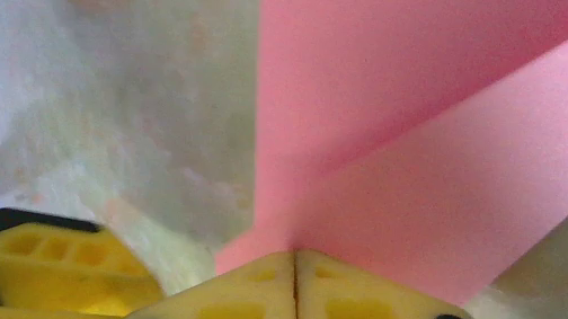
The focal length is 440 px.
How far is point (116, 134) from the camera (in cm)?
22.5
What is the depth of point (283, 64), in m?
0.118
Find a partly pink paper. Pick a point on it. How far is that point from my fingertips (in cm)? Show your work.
Where the fingertips would meet: at (295, 271), depth: about 9.3 cm
Partly pink paper: at (440, 209), depth: about 8.9 cm
Ahead = object depth - fingertip depth = 8.9 - 9.3 = -0.4 cm
Right of the fingertips: about 3.0 cm
Down from the fingertips: about -1.4 cm
Total distance = sqrt(ahead^2 + right^2 + down^2) = sqrt((-0.4)^2 + 3.0^2 + (-1.4)^2) = 3.3 cm
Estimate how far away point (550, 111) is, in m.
0.071
